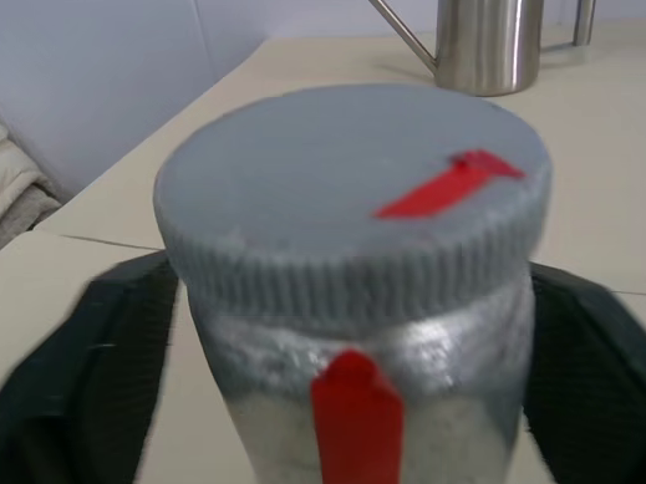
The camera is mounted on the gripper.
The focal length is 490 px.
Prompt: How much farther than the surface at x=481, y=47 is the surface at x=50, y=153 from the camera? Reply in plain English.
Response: It's 17.2 inches farther away.

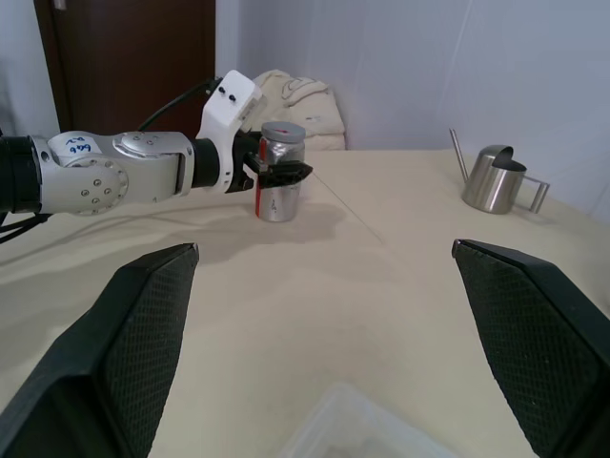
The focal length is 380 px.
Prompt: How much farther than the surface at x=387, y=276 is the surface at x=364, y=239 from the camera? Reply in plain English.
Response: It's 2.4 inches farther away.

